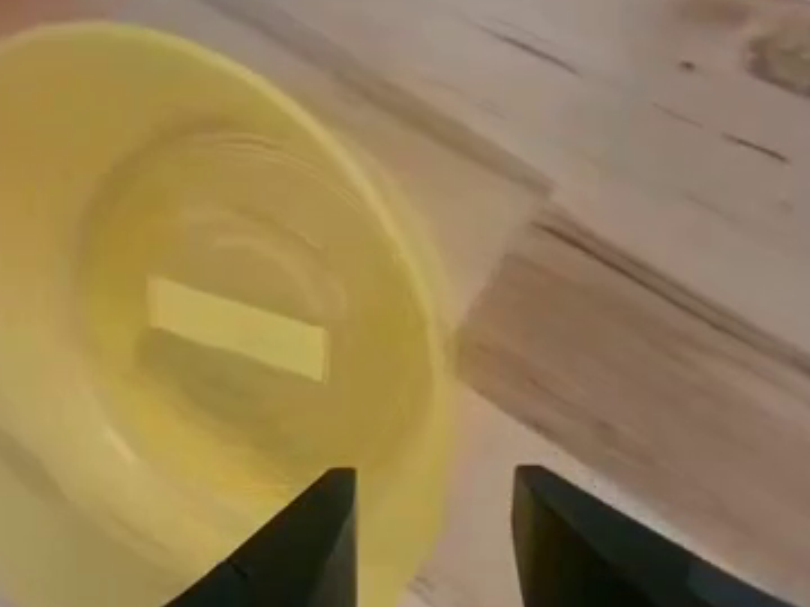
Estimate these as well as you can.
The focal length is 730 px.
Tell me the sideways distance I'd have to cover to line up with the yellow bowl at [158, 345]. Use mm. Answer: 62 mm to the left or so.
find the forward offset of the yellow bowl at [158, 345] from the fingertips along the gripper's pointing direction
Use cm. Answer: About 7.0 cm.
